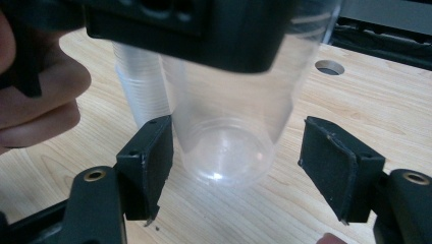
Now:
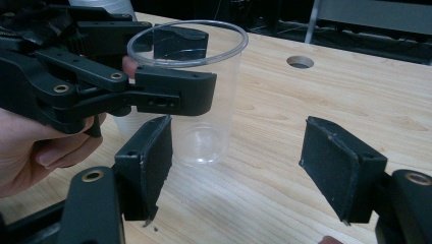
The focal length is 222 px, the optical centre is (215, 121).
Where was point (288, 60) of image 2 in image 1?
[317, 64]
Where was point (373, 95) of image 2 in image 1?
[410, 110]
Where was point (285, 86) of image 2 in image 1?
[314, 94]
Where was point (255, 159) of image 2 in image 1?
[282, 174]
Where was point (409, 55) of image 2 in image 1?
out of view
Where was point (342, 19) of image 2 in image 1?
[366, 19]
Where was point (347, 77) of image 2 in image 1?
[381, 89]
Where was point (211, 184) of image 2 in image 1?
[235, 199]
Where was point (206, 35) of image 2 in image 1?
moved
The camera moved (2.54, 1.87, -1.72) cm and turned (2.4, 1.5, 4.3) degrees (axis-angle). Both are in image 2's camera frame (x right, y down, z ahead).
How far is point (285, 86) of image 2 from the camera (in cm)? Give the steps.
Same point in image 1: (314, 94)
Lens distortion: small
With the camera's turn undone = (314, 94) rotated by (-2.4, -1.5, -4.3) degrees = (305, 97)
Disparity in x = 305 - 285 = 20 px
Pixels from centre = 305 - 215 = 90 px
Depth = (focal length × move right - pixels from centre × move ahead) / disparity = (222 × 2.54 - 90 × (-1.72)) / 20 = (563.88 - (-154.8)) / 20 = 718.68 / 20 = 35.9 cm
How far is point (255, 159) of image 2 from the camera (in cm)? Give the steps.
Same point in image 1: (282, 174)
Lens distortion: small
With the camera's turn undone = (282, 174) rotated by (-2.4, -1.5, -4.3) degrees = (281, 178)
Disparity in x = 281 - 255 = 26 px
Pixels from centre = 281 - 215 = 66 px
Depth = (focal length × move right - pixels from centre × move ahead) / disparity = (222 × 2.54 - 66 × (-1.72)) / 26 = (563.88 - (-113.52)) / 26 = 677.4 / 26 = 26.1 cm
